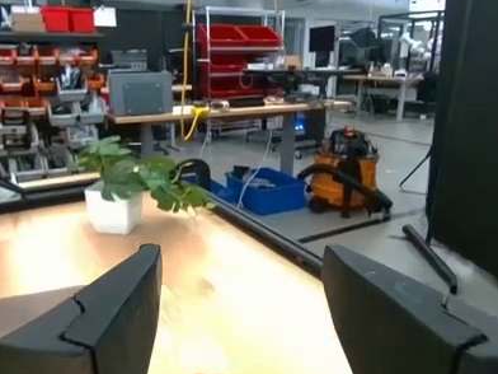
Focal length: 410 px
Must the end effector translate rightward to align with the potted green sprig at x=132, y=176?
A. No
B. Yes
A
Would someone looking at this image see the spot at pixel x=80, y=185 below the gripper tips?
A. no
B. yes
A
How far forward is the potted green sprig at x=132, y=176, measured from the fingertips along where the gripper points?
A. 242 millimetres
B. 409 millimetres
B
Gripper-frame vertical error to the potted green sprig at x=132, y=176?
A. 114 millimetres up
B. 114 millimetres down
B
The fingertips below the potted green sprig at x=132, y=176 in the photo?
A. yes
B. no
A
